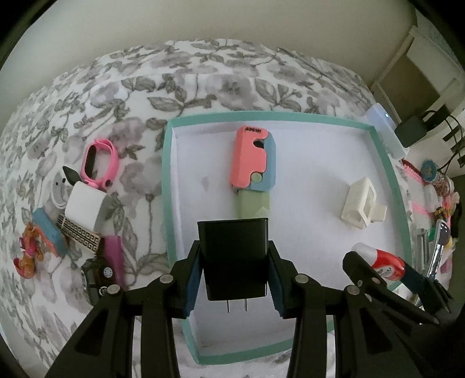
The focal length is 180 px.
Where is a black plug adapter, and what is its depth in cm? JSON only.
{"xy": [233, 247], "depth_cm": 9.9}
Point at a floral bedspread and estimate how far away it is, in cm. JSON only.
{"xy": [123, 99], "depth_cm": 20.2}
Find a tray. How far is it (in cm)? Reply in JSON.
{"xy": [323, 154], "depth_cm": 19.6}
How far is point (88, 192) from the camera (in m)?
0.134
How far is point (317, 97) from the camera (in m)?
0.231
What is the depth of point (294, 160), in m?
0.189
